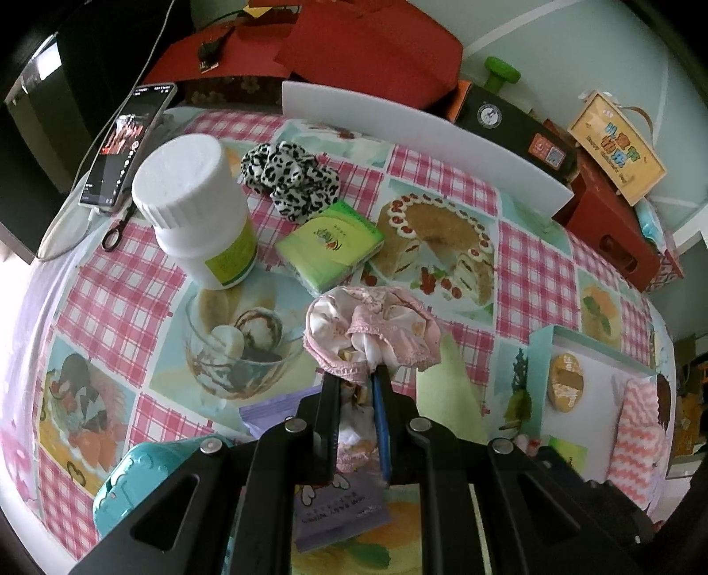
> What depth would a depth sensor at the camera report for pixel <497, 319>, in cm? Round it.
Roughly 20 cm.
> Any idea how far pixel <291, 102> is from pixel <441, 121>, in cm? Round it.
Close to 19 cm.
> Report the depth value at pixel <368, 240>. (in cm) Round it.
18 cm from the camera.
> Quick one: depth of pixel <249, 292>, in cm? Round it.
Depth: 18 cm.
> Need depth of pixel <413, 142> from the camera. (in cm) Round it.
Estimated at 28 cm.
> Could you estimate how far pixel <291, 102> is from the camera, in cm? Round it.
27 cm from the camera.
